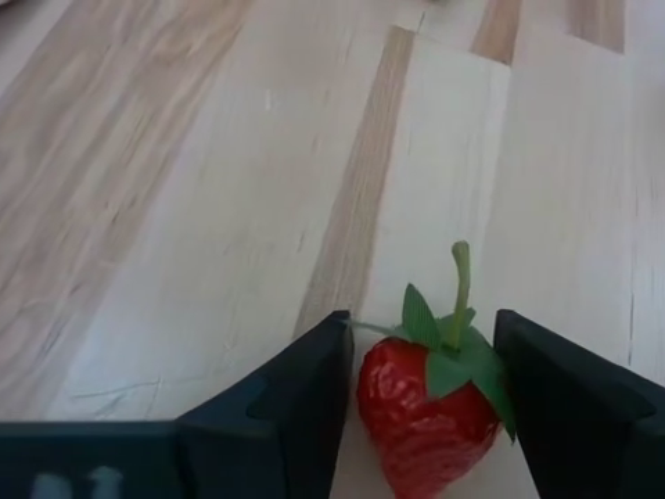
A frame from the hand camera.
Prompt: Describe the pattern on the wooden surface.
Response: light and brown wood-grain planks

Prompt: How far off is the red strawberry at [427, 408] from whoever took this picture, in mm?
Response: About 87 millimetres

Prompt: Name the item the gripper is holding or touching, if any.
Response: a strawberry

Prompt: What's the distance from my viewpoint to the surface at [601, 27], in mm?
Response: About 152 millimetres

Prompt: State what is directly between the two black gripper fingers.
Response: a red strawberry

